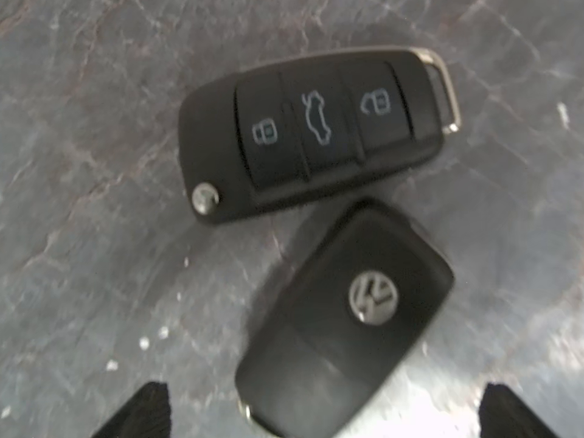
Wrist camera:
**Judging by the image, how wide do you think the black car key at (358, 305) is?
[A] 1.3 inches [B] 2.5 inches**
A

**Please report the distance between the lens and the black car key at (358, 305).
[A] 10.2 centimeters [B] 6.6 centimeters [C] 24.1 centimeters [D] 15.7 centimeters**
A

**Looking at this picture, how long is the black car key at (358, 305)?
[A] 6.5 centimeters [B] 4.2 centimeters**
A

